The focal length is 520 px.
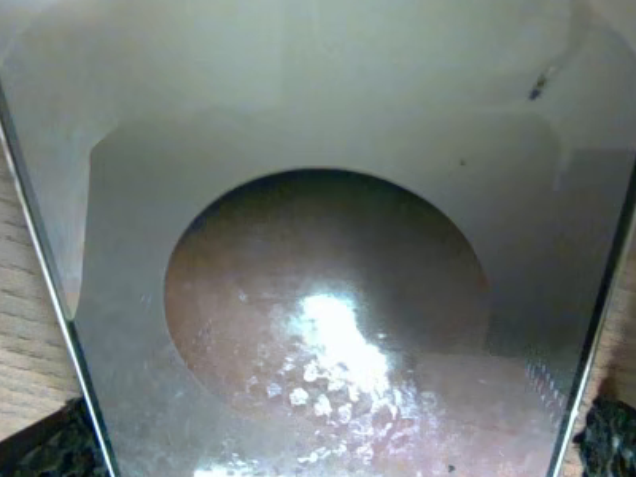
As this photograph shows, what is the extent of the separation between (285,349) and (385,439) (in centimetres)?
2.5

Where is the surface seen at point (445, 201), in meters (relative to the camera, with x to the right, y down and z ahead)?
(0.017, -0.005, 0.067)

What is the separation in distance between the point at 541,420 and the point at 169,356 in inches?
2.44

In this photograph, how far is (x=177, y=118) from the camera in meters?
0.065

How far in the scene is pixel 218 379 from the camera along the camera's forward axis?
0.274ft

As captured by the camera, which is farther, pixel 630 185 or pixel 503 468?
pixel 503 468

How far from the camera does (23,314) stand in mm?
84

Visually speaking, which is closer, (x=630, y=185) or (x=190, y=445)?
(x=630, y=185)

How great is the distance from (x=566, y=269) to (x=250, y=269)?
0.045 m

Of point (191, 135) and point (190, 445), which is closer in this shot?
point (191, 135)

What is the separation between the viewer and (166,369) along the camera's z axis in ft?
0.274

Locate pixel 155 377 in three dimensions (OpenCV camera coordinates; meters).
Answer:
(-0.026, 0.022, 0.084)

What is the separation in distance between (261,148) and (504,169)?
0.031 metres

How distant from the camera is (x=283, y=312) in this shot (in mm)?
77

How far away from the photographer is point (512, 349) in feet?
0.253

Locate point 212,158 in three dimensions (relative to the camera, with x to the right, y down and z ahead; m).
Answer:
(-0.013, -0.010, 0.067)

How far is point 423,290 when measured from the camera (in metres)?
0.074

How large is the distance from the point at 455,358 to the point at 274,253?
0.033m

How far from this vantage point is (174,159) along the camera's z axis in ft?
0.222

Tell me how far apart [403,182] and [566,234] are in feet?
0.079

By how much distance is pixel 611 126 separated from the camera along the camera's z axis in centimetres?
6.2
